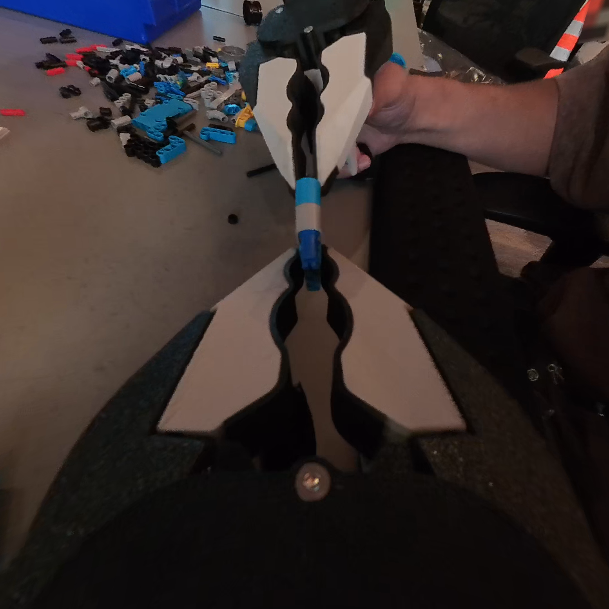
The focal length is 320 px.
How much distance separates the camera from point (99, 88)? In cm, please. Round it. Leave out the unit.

31

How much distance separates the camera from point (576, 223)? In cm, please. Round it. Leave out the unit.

31

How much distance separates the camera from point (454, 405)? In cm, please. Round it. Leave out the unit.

7

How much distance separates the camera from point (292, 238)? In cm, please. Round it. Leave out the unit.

24

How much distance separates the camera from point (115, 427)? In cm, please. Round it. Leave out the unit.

7

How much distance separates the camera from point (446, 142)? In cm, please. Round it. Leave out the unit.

30

